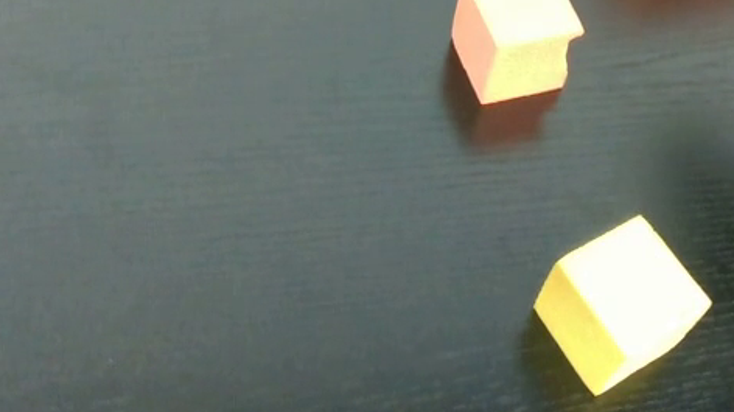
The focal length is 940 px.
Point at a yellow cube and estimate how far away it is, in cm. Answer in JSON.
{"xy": [621, 303], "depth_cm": 29.2}
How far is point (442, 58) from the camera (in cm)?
38.9
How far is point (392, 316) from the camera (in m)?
0.317
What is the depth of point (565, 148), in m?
0.371
